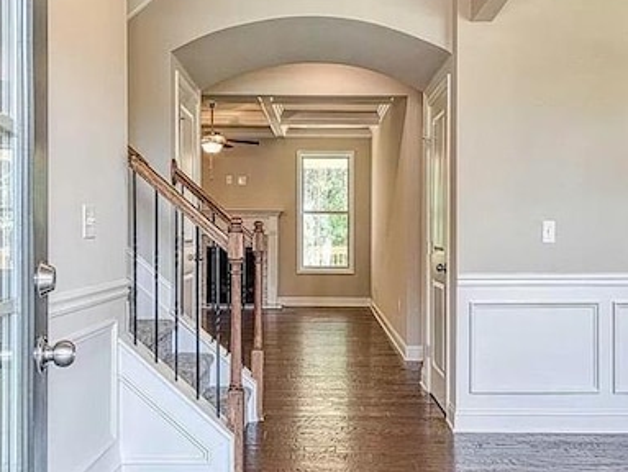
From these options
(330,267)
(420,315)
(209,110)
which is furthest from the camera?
(330,267)

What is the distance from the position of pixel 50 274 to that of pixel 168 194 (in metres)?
2.10

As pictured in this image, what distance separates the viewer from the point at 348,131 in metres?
10.3

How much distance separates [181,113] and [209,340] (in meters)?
1.53

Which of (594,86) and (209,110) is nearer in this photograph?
(594,86)

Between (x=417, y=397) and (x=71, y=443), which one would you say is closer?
(x=71, y=443)

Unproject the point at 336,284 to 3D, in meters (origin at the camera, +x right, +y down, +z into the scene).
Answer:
(0.35, 0.74, 10.65)

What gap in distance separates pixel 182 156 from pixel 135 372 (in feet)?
6.54

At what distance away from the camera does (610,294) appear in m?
4.03

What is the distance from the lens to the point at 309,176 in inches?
419

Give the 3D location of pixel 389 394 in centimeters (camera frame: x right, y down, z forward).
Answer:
(54, 113, 498)

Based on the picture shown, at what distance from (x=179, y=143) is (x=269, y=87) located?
195 cm

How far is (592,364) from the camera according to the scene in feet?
13.3

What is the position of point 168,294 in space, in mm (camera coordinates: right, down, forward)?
(-878, 350, 4206)

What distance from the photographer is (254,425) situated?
4.14 metres

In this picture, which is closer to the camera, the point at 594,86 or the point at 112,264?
the point at 112,264

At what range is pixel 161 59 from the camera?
4.16 m

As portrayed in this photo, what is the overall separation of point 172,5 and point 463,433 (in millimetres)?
3022

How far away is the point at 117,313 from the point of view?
3.08 m

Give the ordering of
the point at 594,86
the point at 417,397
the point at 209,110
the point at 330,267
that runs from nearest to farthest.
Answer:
the point at 594,86, the point at 417,397, the point at 209,110, the point at 330,267

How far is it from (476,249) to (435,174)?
3.42 ft

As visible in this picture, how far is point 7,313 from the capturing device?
113cm

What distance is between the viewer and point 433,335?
492 centimetres
